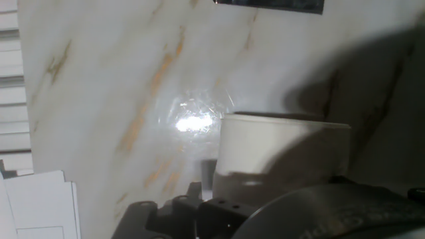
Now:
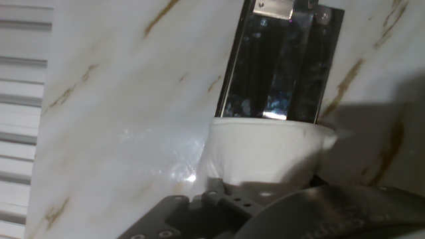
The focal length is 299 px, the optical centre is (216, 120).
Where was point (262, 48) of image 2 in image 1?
out of view
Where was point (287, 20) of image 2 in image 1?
out of view
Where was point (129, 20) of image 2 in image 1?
out of view
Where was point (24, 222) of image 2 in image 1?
[22, 84]
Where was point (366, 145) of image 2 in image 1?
out of view
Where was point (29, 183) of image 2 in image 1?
[18, 37]
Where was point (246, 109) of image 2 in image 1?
out of view
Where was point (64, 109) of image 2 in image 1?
out of view
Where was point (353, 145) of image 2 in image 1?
out of view
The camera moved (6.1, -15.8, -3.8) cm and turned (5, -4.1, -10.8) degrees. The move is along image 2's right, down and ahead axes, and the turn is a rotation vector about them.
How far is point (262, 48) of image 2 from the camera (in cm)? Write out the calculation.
Same point in image 1: out of view, so can't triangulate
Depth ≈ 28.0 cm
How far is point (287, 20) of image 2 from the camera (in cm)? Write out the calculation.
Same point in image 1: out of view, so can't triangulate
Depth ≈ 27.9 cm
